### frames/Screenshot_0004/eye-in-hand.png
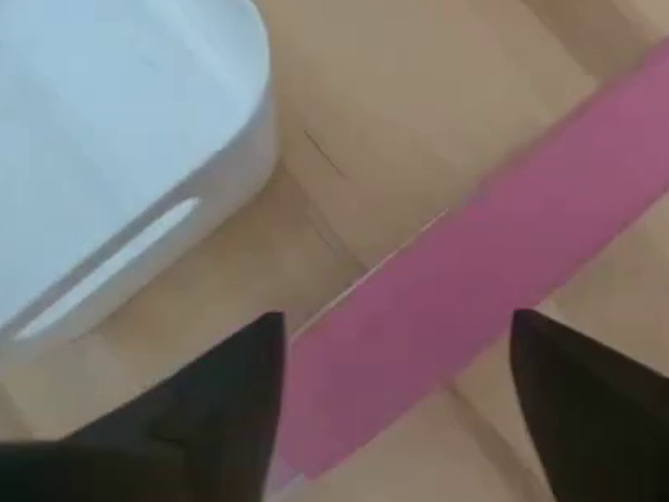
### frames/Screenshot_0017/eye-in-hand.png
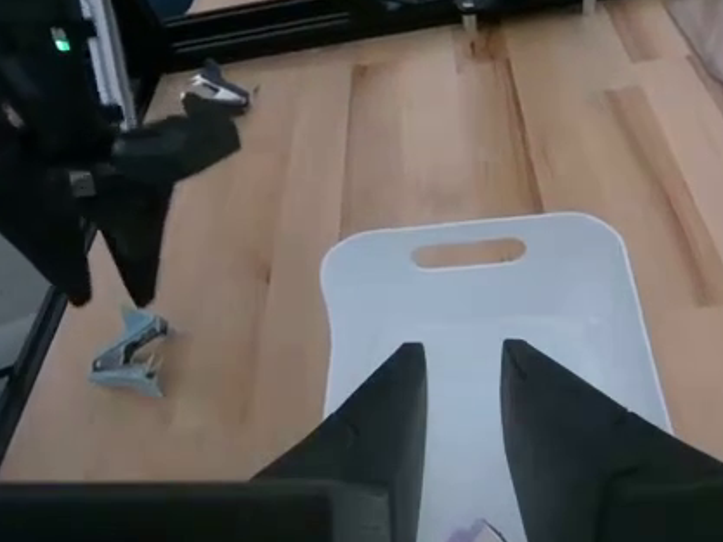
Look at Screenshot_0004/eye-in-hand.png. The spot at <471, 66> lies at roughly 19.6 cm from the camera.
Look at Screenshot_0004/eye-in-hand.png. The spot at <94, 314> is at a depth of 17.5 cm.
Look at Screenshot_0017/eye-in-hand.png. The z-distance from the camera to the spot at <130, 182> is 27.2 cm.
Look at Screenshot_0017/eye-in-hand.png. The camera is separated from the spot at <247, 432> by 31.4 cm.
